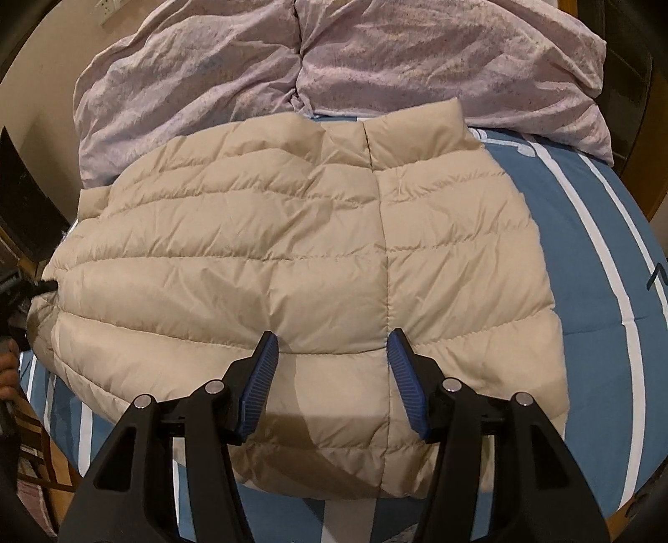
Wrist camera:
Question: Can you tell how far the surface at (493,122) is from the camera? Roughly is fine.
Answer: Approx. 27 centimetres.

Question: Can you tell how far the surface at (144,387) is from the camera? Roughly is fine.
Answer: Approx. 10 centimetres.

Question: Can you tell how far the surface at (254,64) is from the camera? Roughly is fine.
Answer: Approx. 29 centimetres.

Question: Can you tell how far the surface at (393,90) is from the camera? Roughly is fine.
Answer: Approx. 28 centimetres.

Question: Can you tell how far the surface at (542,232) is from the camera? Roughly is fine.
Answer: Approx. 18 centimetres.

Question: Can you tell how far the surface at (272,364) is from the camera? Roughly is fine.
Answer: Approx. 10 centimetres.

